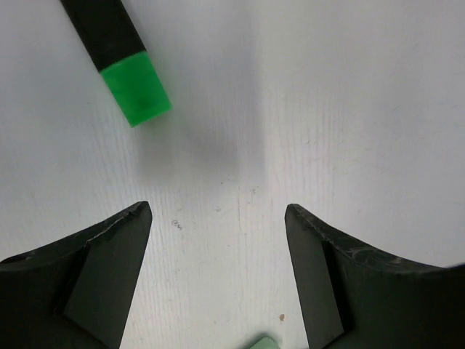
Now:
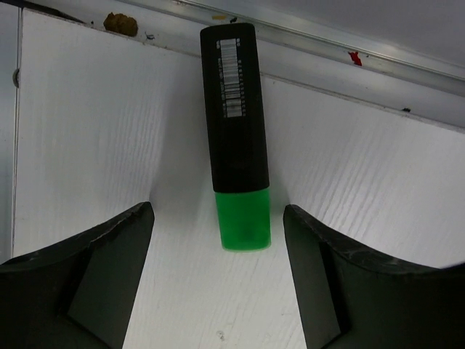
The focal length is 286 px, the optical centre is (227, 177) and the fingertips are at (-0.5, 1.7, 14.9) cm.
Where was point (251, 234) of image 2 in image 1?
[146, 102]
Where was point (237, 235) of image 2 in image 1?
[134, 108]
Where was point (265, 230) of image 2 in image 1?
[159, 92]
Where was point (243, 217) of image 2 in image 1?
[132, 87]
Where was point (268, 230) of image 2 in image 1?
[162, 91]
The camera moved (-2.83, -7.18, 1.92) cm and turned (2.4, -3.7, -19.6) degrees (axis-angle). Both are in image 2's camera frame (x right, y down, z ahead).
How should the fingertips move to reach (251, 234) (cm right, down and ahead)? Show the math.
Match in image 1: (146, 102)
Lens distortion: small
Without the rotation = (146, 102) rotated by (-2.4, 3.7, 19.6) degrees = (193, 96)
Disparity in y = 96 - 234 = -138 px
Pixels from centre = 96 - 177 = -81 px
Depth = (focal length * move down - pixels from centre * move ahead) / disparity = (286 * (-7.18) - (-81) * 1.92) / (-138) = (-2053.48 - (-155.52)) / (-138) = -1897.96 / (-138) = 13.8 cm
Right of the camera = (x - centre x) * depth / focal length = (251 - 227) * 13.8 / 286 = 1.2 cm
Down from the camera = (y - centre y) * depth / focal length = (234 - 177) * 13.8 / 286 = 2.8 cm
Offset = (right, down, depth) - fingertips = (1.2, 2.8, 13.8) - (-0.5, 1.7, 14.9) = (1.7, 1.1, -1.1) cm
Between the fingers? yes
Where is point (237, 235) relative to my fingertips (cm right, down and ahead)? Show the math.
Match in image 1: (134, 108)
Lens distortion: small
Without the rotation = (134, 108) rotated by (-2.4, 3.7, 19.6) degrees = (180, 98)
Disparity in y = 98 - 235 = -137 px
Pixels from centre = 98 - 177 = -79 px
Depth = (focal length * move down - pixels from centre * move ahead) / disparity = (286 * (-7.18) - (-79) * 1.92) / (-137) = (-2053.48 - (-151.68)) / (-137) = -1901.8 / (-137) = 13.9 cm
Right of the camera = (x - centre x) * depth / focal length = (237 - 227) * 13.9 / 286 = 0.5 cm
Down from the camera = (y - centre y) * depth / focal length = (235 - 177) * 13.9 / 286 = 2.8 cm
Offset = (right, down, depth) - fingertips = (0.5, 2.8, 13.9) - (-0.5, 1.7, 14.9) = (1.0, 1.1, -1.0) cm
Between the fingers? yes
